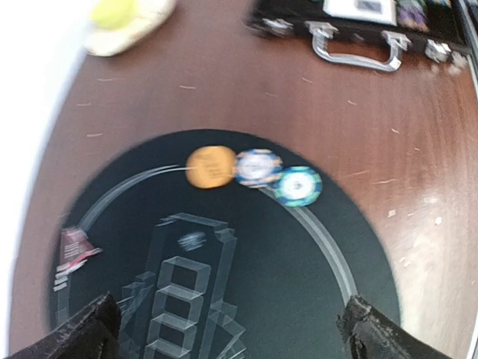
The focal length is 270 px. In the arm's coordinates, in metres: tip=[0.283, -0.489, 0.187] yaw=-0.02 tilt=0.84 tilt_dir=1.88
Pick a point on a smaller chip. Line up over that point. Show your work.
Smaller chip: pixel (257, 166)
Going straight down, the gripper lands at: (289, 287)
Gap right in the picture ≈ -0.027 m
Gap up in the picture ≈ 0.125 m
Picture right, in the arm's axes = (cos(yaw), sin(yaw)) = (cos(-0.02), sin(-0.02)) = (1.000, -0.020)
Picture up, in the arm's axes = (-sin(yaw), cos(yaw)) = (0.020, 1.000)
Move = gap right × picture right + gap up × picture up = -0.027 × (1.000, -0.020) + 0.125 × (0.020, 1.000) = (-0.025, 0.126) m
Goal = tip + move = (0.283, -0.489) + (-0.025, 0.126) = (0.258, -0.363) m
Length of the move = √((-0.025)² + 0.126²) = 0.128 m
Already lined up (within 0.02 m)? 0.128 ≥ 0.02, so no
